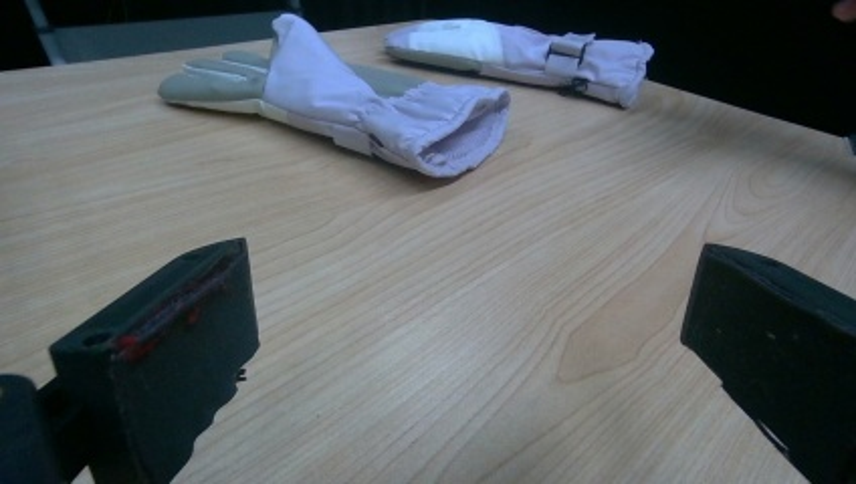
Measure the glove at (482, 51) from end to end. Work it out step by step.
Actual size ≈ 23.6 cm
Edge pixels: (388, 37), (644, 76)
Size in the image = √((644 − 388)² + (76 − 37)²) = 259 px
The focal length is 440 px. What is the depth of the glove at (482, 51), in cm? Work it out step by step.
Depth = focal length × actual size ÷ size in the image = 440 × 23.6 ÷ 259 = 40.1 cm
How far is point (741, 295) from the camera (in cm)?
7.5
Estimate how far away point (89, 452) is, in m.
0.06
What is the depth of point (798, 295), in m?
0.07
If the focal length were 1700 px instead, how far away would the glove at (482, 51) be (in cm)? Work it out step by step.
Depth = focal length × actual size ÷ size in the image = 1700 × 23.6 ÷ 259 = 154.9 cm
